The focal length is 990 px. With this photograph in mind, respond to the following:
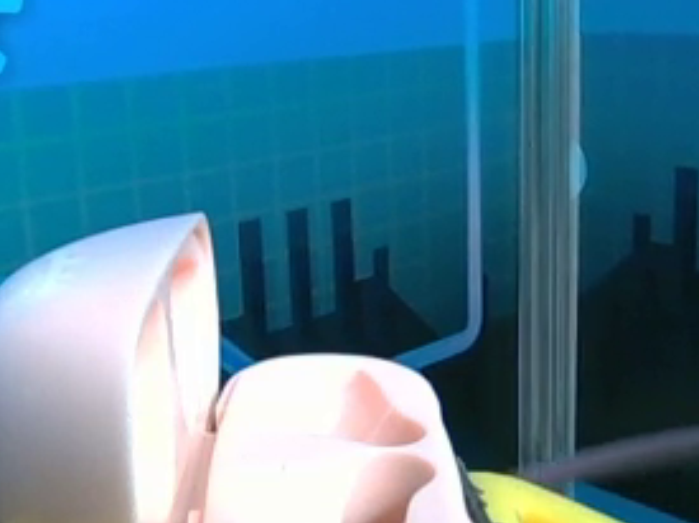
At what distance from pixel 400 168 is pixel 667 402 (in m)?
0.313

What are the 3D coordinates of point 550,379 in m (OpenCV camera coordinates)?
(0.183, 0.106, 0.922)

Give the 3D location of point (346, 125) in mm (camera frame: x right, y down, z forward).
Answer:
(-2, -102, 735)

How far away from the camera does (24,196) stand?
572mm

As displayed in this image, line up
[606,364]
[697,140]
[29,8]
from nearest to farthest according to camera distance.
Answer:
1. [29,8]
2. [697,140]
3. [606,364]

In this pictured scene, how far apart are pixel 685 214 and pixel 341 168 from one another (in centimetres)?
29.0

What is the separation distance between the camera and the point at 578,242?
0.890 meters

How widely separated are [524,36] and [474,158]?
117 mm

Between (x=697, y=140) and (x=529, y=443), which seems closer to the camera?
(x=697, y=140)

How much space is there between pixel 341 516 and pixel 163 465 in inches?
0.53

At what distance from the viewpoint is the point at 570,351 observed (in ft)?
2.994

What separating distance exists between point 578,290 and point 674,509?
20.4 cm

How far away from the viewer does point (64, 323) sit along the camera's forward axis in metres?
0.069

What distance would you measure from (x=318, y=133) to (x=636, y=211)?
299mm

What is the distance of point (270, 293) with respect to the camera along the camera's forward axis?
712mm

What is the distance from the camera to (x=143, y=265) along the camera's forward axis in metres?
0.078

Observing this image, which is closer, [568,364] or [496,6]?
[496,6]

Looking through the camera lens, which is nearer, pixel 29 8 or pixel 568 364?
pixel 29 8

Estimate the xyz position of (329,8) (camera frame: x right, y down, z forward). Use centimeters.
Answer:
(-1.5, -18.3, 70.4)

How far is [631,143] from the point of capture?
2.724ft

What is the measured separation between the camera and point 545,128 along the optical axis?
0.857 m

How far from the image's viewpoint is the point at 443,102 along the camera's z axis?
0.800m

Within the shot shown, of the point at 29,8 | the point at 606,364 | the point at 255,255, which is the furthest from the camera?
the point at 606,364
